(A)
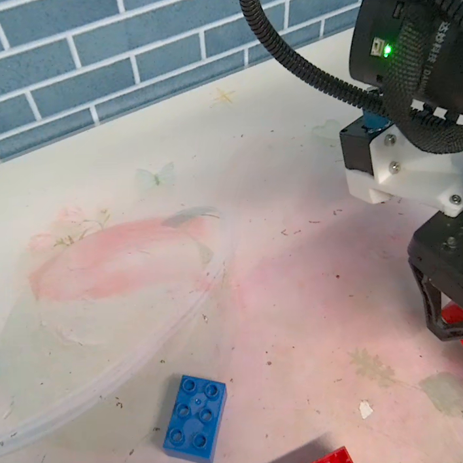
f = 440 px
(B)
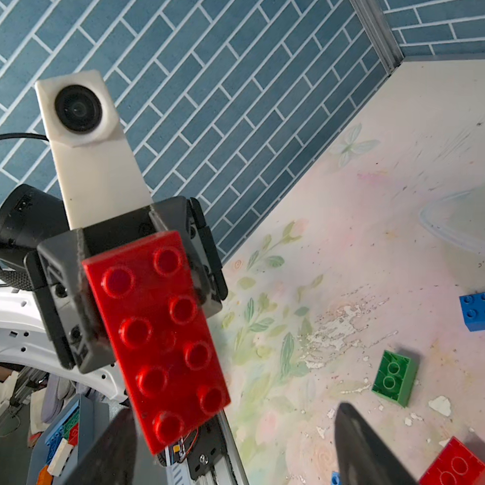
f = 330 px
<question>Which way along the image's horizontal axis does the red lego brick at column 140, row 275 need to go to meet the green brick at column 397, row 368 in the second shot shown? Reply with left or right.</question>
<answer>Right</answer>
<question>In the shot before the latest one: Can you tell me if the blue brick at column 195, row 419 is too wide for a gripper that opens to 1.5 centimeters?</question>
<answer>Yes</answer>
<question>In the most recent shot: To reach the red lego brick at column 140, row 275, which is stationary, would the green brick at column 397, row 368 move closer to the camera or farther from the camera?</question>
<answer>Closer</answer>
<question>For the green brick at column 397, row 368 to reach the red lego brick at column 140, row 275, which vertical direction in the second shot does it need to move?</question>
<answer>Up</answer>
